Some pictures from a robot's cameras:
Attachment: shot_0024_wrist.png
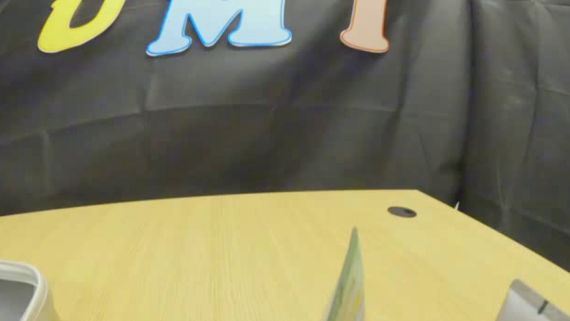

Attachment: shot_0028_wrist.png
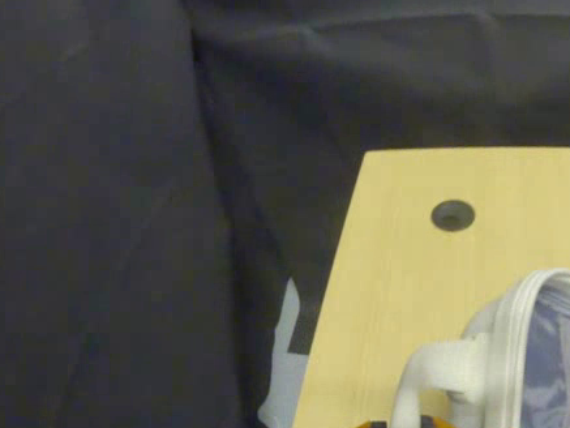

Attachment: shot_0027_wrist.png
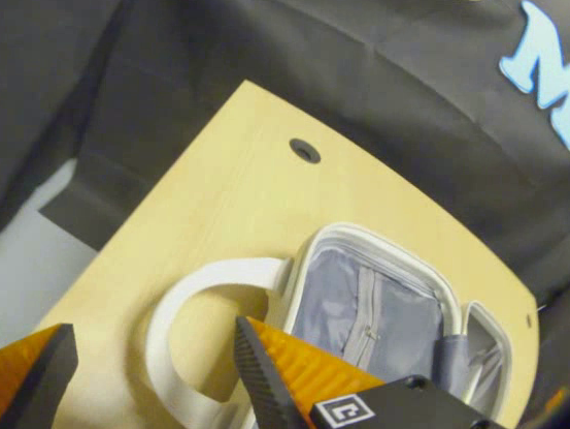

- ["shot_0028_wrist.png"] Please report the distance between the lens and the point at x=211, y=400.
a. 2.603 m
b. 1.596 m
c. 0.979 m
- c
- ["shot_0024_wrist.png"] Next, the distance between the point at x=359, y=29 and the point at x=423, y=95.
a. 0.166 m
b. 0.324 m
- b
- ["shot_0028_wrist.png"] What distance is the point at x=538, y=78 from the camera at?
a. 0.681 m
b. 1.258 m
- a
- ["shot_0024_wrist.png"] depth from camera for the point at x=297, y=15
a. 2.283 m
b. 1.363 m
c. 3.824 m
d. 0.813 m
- d
